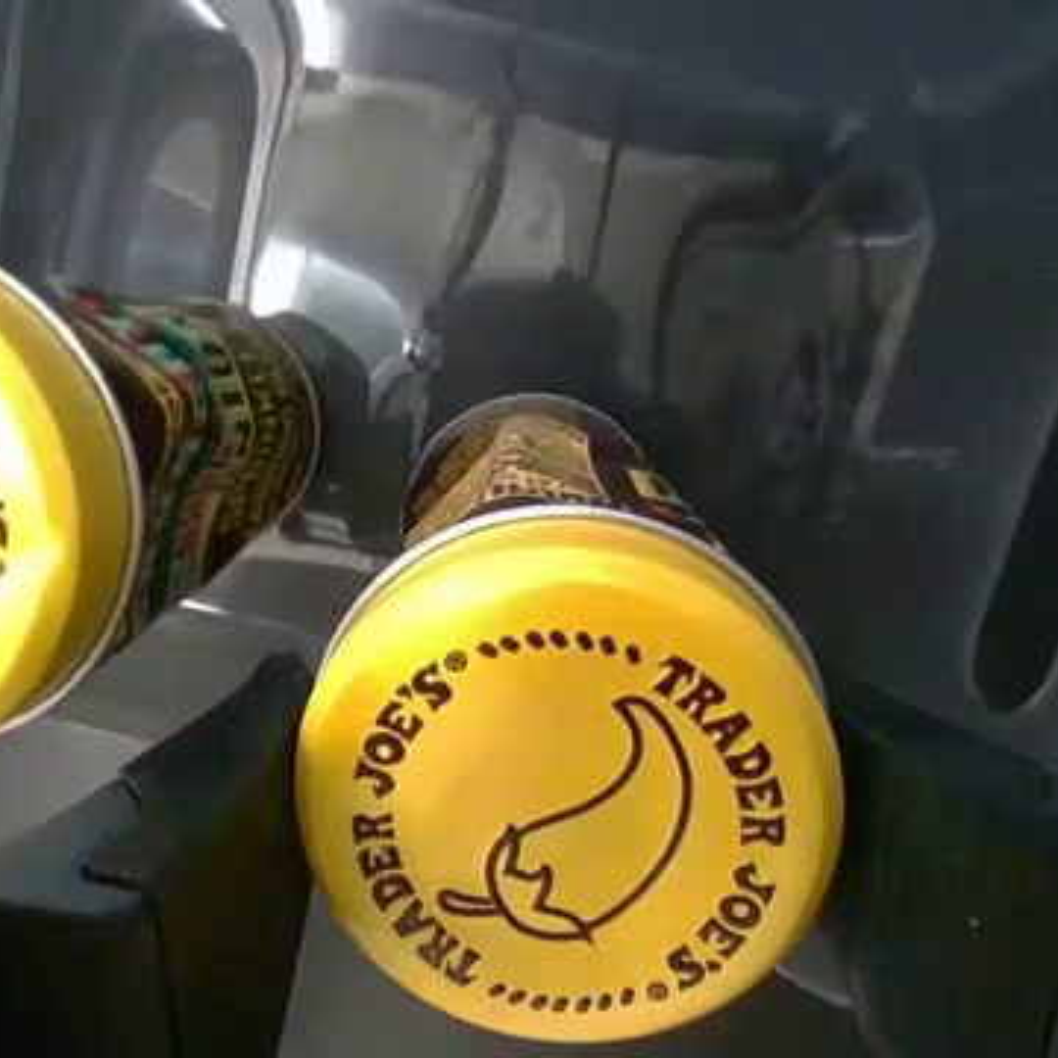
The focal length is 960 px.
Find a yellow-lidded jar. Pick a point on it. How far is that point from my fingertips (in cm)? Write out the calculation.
Where the fingertips would meet: at (543, 705), depth ≈ 11.0 cm
Yellow-lidded jar: at (571, 771), depth ≈ 7.9 cm
Forward = object depth − fingertip depth = 7.9 − 11.0 = -3.1 cm
Right of the fingertips ≈ 0.0 cm
Down from the fingertips ≈ 0.0 cm
Distance = √(forward² + right² + down²) = √((-3.1)² + 0.0² + 0.0²) = 3.1 cm
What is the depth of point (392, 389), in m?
0.194
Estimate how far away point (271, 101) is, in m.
0.184
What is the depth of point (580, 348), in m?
0.193
